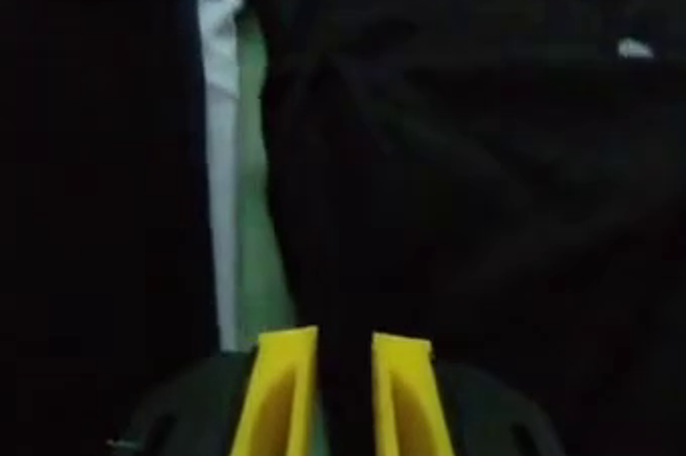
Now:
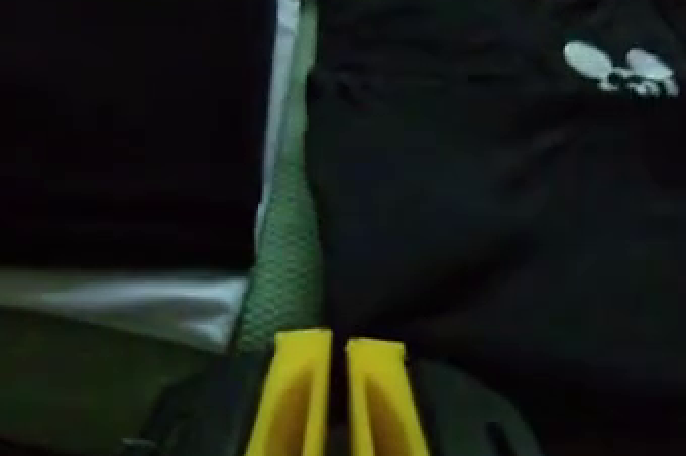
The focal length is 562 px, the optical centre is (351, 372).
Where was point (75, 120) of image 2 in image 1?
out of view
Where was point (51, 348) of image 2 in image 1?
out of view
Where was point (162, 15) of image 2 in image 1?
[22, 114]
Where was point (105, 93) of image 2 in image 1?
out of view
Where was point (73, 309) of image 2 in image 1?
out of view
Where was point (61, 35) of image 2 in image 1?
out of view
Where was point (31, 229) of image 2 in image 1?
out of view
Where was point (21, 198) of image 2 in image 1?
out of view
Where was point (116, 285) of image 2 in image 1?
out of view
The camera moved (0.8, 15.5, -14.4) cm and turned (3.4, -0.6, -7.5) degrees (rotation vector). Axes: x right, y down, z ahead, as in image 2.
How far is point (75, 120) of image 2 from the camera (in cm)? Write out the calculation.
In image 1: out of view, so can't triangulate
Depth ≈ 35.9 cm
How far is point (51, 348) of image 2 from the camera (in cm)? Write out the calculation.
In image 1: out of view, so can't triangulate
Depth ≈ 38.7 cm
